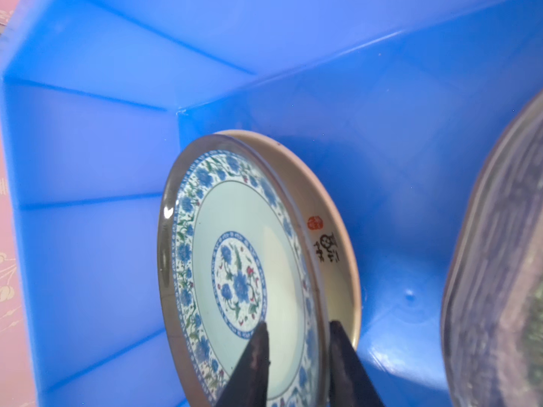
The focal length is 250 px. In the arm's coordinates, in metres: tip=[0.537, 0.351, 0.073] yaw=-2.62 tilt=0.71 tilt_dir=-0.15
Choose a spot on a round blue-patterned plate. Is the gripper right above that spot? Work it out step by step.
Round blue-patterned plate: at (239, 268)
Where the gripper would land: (323, 312)
Error right in the image ≈ -0.055 m
Error up in the image ≈ 0.007 m
Image right, in the arm's axes = (cos(yaw), sin(yaw)) = (cos(-2.62), sin(-2.62)) = (-0.867, -0.498)
Image up, in the arm's axes = (-sin(yaw), cos(yaw)) = (0.498, -0.867)
Move = error right × image right + error up × image up = -0.055 × (-0.867, -0.498) + 0.007 × (0.498, -0.867) = (0.051, 0.021) m
Target = tip + move = (0.537, 0.351) + (0.051, 0.021) = (0.588, 0.372) m
Distance to move = √(0.051² + 0.021²) = 0.055 m
Lined up (within 0.02 m)? 0.055 ≥ 0.02, so no
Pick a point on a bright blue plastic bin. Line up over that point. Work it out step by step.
Bright blue plastic bin: at (89, 127)
Where the gripper would land: (323, 312)
Error right in the image ≈ -0.143 m
Error up in the image ≈ 0.084 m
Image right, in the arm's axes = (cos(yaw), sin(yaw)) = (cos(-2.62), sin(-2.62)) = (-0.867, -0.498)
Image up, in the arm's axes = (-sin(yaw), cos(yaw)) = (0.498, -0.867)
Move = error right × image right + error up × image up = -0.143 × (-0.867, -0.498) + 0.084 × (0.498, -0.867) = (0.166, -0.002) m
Target = tip + move = (0.537, 0.351) + (0.166, -0.002) = (0.703, 0.349) m
Distance to move = √(0.166² + (-0.002)²) = 0.166 m
Lined up before moving (within 0.02 m)? 0.166 ≥ 0.02, so no
